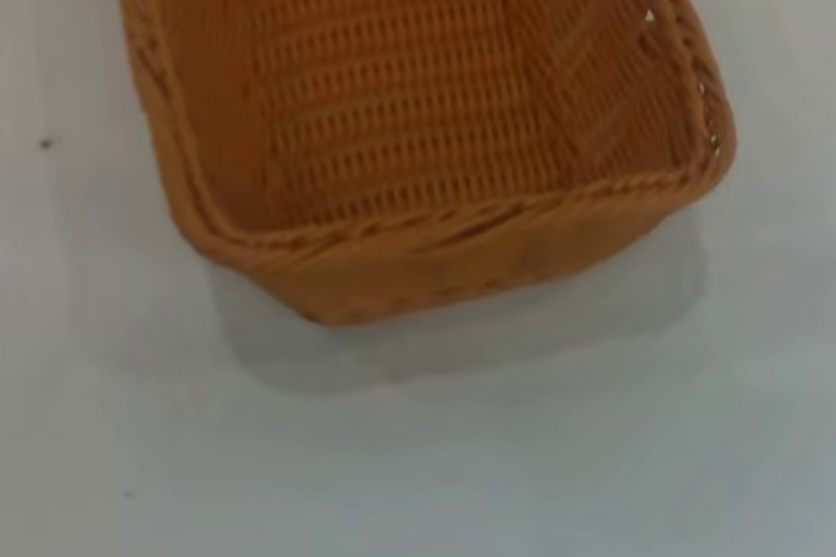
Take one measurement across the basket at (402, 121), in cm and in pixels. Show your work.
True size: about 19.7 cm
Opposite edges: (151, 128), (733, 128)
Size in the image = 733 - 151 = 582 px
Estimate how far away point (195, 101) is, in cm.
40.6
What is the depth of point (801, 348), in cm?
47.0
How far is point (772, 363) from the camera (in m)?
0.467
